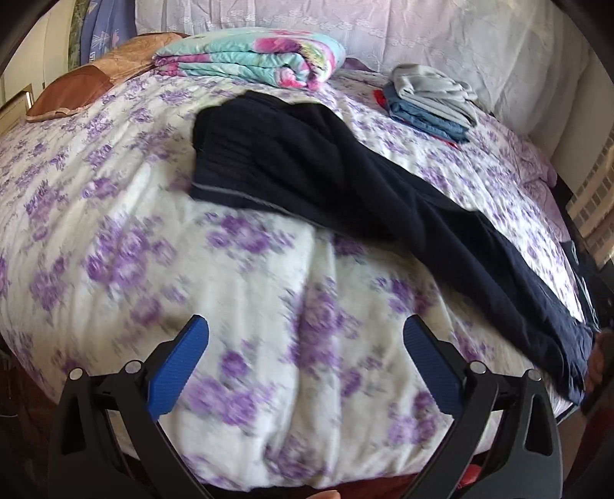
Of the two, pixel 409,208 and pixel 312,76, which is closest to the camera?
pixel 409,208

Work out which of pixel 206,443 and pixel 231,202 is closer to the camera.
pixel 206,443

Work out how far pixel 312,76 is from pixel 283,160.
about 37.3 centimetres

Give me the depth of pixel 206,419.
about 8.7 centimetres

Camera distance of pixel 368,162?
about 16.0 centimetres

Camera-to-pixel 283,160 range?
about 16.0 centimetres

